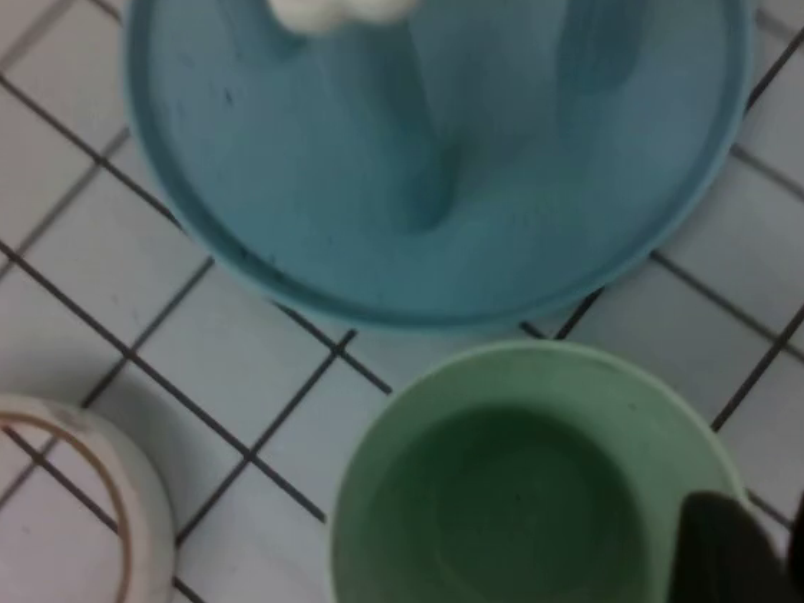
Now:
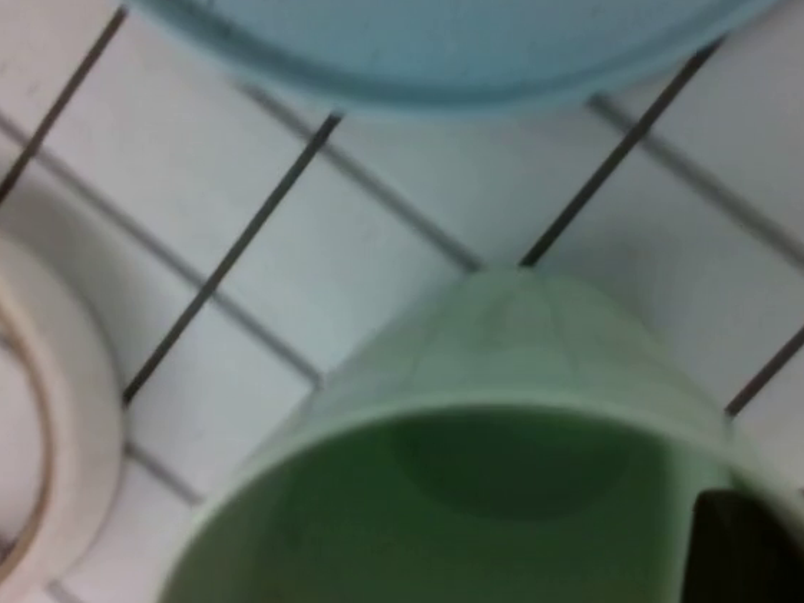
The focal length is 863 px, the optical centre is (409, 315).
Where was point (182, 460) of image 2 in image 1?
[219, 590]
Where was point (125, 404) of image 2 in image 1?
[177, 545]
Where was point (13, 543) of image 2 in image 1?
out of view
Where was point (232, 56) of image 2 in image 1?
[283, 293]
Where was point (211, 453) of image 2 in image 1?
[243, 584]
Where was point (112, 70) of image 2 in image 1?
[195, 302]
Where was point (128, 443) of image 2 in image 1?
[175, 578]
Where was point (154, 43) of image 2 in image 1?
[227, 285]
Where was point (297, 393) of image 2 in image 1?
[313, 534]
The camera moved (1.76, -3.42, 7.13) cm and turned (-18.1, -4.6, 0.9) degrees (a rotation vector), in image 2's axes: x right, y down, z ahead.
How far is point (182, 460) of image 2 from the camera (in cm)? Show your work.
Match in image 1: (219, 590)
Lens distortion: small
With the camera's turn undone = (219, 590) rotated by (18.1, 4.6, -0.9) degrees = (300, 309)
Shift in y = 309 - 460 = -151 px
Pixels from centre = 309 - 315 = -6 px
Depth = (focal length · move down - pixels from centre · move ahead) / shift = (863 · (-3.42) - (-6) · 7.13) / (-151) = (-2951.46 - (-42.78)) / (-151) = -2908.68 / (-151) = 19.3 cm
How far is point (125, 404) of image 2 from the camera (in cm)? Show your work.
Match in image 1: (177, 545)
Lens distortion: small
With the camera's turn undone = (177, 545) rotated by (18.1, 4.6, -0.9) degrees = (258, 268)
Shift in y = 268 - 404 = -136 px
Pixels from centre = 268 - 315 = -47 px
Depth = (focal length · move down - pixels from centre · move ahead) / shift = (863 · (-3.42) - (-47) · 7.13) / (-136) = (-2951.46 - (-335.11)) / (-136) = -2616.35 / (-136) = 19.2 cm
